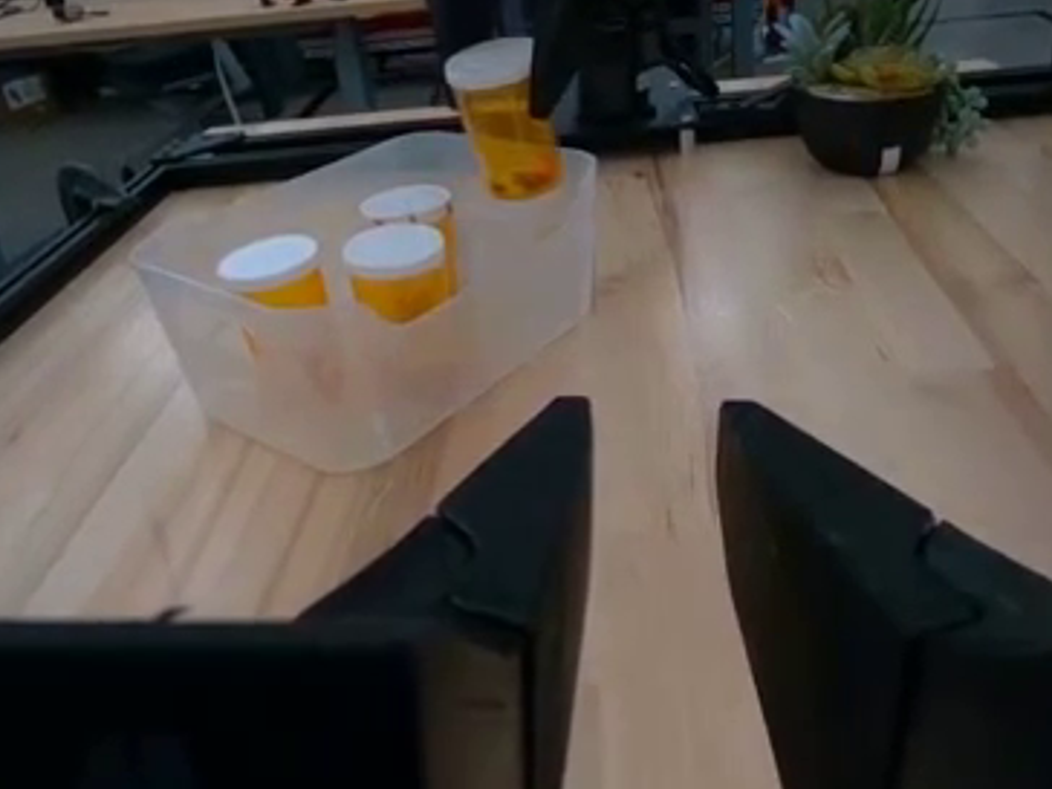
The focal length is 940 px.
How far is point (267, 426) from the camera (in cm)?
40.6
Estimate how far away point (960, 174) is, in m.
0.645
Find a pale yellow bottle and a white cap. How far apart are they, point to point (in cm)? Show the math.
Pale yellow bottle: at (492, 67), depth ≈ 44.3 cm
White cap: at (388, 252), depth ≈ 42.1 cm
Offset in the image plane ≈ 9.9 cm
Depth offset = 44.3 − 42.1 = 2.2 cm
Distance = √(offset in the image plane² + depth offset²) = √(9.9² + 2.2²) = 10.1 cm
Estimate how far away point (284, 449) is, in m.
0.407
